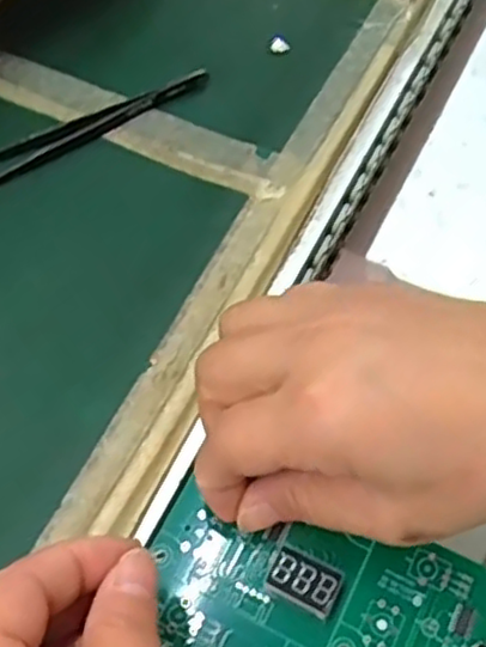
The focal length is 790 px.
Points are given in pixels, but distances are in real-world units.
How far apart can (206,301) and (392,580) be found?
0.12 meters

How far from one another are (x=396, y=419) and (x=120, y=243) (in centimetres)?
15.6

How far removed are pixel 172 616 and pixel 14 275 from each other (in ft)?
0.47

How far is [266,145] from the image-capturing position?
347mm

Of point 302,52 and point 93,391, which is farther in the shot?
point 302,52

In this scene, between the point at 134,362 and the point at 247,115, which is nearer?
the point at 134,362

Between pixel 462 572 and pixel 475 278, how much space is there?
0.529ft

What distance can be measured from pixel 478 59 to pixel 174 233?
0.24 metres

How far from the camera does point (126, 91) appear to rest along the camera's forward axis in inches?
14.65

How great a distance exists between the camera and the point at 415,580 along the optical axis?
0.27 metres

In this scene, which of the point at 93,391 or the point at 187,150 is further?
the point at 187,150

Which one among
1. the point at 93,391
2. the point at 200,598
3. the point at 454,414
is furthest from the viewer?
the point at 93,391

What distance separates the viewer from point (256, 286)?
314 millimetres

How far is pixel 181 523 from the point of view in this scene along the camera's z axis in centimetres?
28.1

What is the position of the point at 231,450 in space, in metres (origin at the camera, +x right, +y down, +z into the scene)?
(-0.003, 0.039, 0.239)

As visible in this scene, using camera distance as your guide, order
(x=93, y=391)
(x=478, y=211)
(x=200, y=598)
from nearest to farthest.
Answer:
(x=200, y=598) → (x=93, y=391) → (x=478, y=211)

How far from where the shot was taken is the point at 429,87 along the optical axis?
421 mm

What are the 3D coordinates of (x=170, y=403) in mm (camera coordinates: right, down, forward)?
(-26, 29, 288)

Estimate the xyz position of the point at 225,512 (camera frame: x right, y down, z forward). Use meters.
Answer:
(-0.006, 0.064, 0.266)

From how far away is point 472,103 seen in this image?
17.50 inches

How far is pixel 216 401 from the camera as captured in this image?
25.6 cm

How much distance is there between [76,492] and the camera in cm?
27.3

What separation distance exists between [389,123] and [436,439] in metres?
0.20
